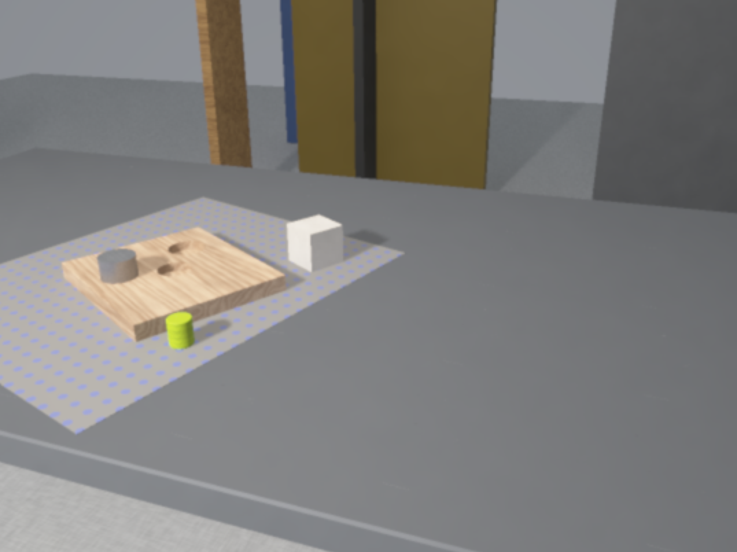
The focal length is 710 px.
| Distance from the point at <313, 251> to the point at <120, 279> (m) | 0.193 |
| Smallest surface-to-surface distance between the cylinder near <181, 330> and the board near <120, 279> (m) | 0.018 |
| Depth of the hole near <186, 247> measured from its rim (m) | 0.010 |
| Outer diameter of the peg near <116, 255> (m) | 0.037 |
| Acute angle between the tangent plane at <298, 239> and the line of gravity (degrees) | 0 |
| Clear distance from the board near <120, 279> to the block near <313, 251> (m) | 0.045 |
